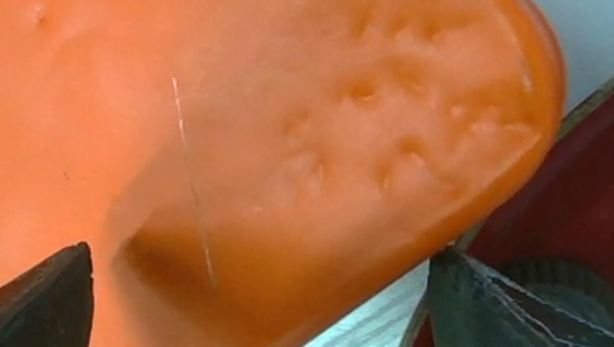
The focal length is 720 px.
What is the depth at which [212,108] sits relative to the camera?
14.3cm

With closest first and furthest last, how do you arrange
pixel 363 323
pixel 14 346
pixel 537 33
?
1. pixel 14 346
2. pixel 537 33
3. pixel 363 323

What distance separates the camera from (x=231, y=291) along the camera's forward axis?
0.483ft

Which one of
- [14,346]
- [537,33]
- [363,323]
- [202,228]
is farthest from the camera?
[363,323]

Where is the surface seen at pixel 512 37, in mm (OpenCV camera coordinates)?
(35, -23, 124)

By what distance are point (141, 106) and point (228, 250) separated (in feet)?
0.12

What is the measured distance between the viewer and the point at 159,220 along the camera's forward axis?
150 mm

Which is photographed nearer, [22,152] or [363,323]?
[22,152]

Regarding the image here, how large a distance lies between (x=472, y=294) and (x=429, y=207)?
19mm

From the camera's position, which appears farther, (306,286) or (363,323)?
(363,323)

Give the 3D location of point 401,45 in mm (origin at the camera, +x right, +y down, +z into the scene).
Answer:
(17, -23, 130)

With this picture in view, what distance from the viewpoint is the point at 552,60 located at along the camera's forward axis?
12.5 cm

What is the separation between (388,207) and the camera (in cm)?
13.5

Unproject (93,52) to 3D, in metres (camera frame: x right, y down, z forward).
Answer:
(-0.045, -0.026, 0.149)

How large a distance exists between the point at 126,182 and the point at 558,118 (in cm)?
8.7

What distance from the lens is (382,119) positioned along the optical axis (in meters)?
0.13

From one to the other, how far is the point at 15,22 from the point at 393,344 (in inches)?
5.20

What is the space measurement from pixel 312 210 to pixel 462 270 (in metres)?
0.03

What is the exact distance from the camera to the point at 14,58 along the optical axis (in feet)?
0.51

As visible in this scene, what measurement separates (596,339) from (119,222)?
98mm

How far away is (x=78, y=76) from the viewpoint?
0.495ft

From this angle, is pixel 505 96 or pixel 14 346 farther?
pixel 505 96

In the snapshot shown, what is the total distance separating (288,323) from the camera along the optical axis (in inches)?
5.70
